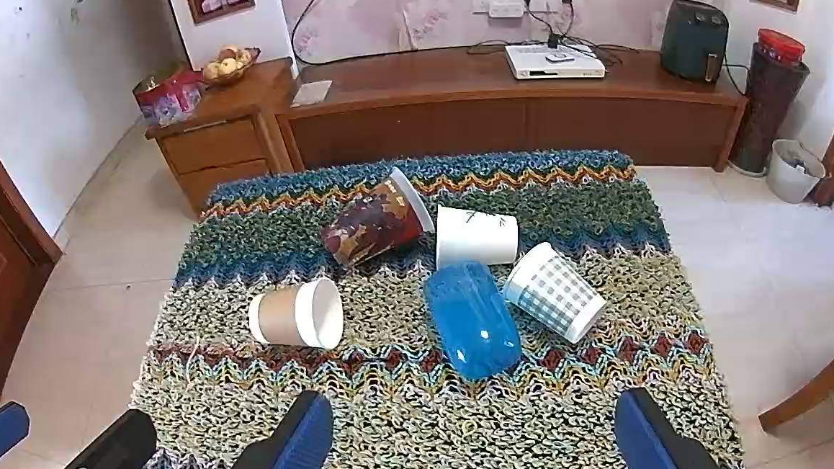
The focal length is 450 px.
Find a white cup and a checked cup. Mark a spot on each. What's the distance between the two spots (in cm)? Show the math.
White cup: pixel (477, 235), depth ~ 46.3 cm
Checked cup: pixel (555, 291), depth ~ 40.9 cm
Offset across the image ~ 9.2 cm
Depth offset = 46.3 - 40.9 = 5.4 cm
Distance = sqrt(offset across the image**2 + depth offset**2) = sqrt(9.2**2 + 5.4**2) = 10.7 cm
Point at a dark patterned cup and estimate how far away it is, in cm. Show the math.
Location: (376, 227)
Opposite edges: (333, 258), (418, 195)
Size in pixels = sqrt((418 - 333)**2 + (258 - 195)**2) = 106 px
Actual size ~ 11.7 cm
Depth = focal length * actual size / size in pixels = 450 * 11.7 / 106 = 49.7 cm
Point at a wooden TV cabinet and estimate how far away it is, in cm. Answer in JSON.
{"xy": [513, 114], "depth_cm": 143.2}
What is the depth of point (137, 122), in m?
2.099
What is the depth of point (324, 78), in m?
1.511
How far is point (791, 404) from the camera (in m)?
0.882
